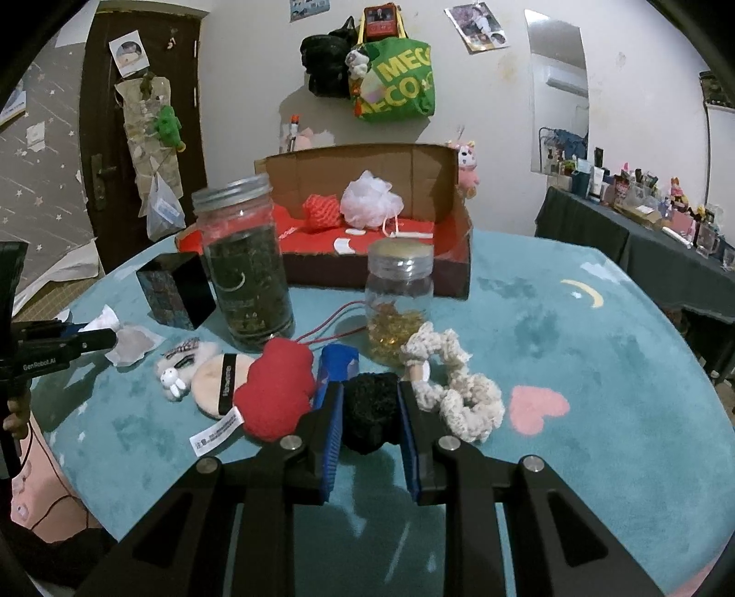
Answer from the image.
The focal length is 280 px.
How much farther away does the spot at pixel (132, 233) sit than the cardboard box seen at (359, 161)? 0.502 metres
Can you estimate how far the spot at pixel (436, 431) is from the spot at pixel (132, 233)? 1.486 metres
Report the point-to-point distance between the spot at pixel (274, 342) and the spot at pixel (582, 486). 0.207 metres
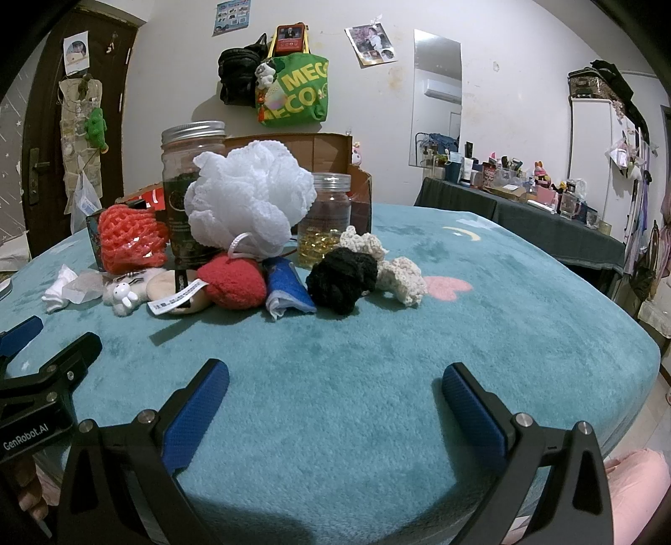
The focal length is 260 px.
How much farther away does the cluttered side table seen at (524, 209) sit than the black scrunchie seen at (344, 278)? 0.535 metres
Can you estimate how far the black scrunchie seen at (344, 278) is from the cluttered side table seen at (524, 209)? 0.877 metres
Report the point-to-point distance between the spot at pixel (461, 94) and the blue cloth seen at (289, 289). 1.570 metres
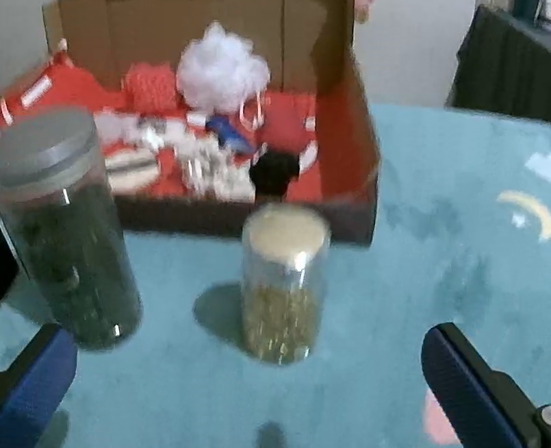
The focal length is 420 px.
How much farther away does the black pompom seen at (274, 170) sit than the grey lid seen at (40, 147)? 0.159 metres
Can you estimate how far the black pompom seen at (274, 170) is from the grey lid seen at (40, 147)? 0.185 metres
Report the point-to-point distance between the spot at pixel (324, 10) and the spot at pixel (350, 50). 0.063 metres
